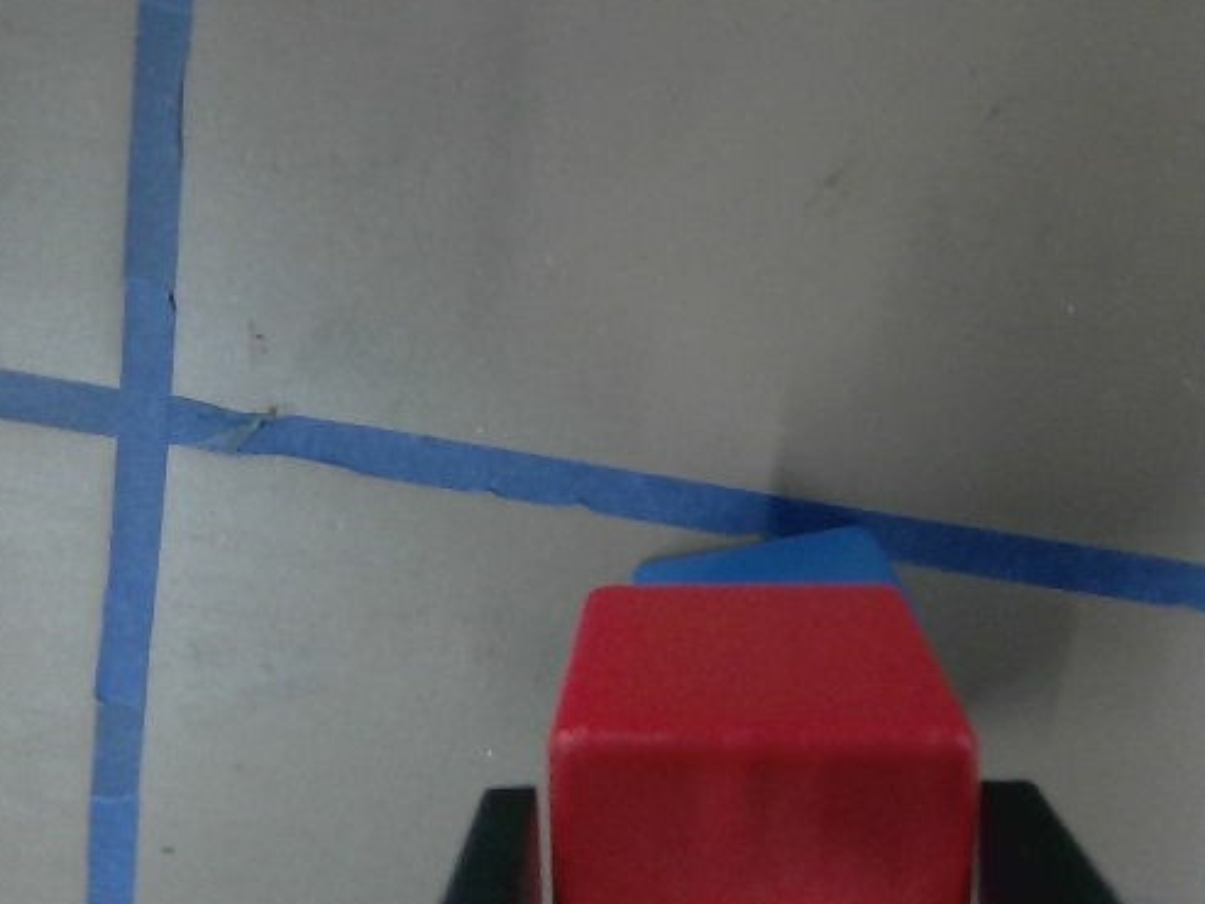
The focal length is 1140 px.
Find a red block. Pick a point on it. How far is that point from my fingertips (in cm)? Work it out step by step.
Where the fingertips would meet: pixel (755, 841), depth ≈ 16.0 cm
Red block: pixel (761, 756), depth ≈ 13.5 cm
Ahead = object depth − fingertip depth = 13.5 − 16.0 = -2.5 cm
Right of the fingertips ≈ -0.1 cm
Down from the fingertips ≈ -1.9 cm
Total distance = √(ahead² + right² + down²) = √((-2.5)² + (-0.1)² + (-1.9)²) = 3.1 cm
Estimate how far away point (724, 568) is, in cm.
21.5
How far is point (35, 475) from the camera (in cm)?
22.4
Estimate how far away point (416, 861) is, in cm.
24.2
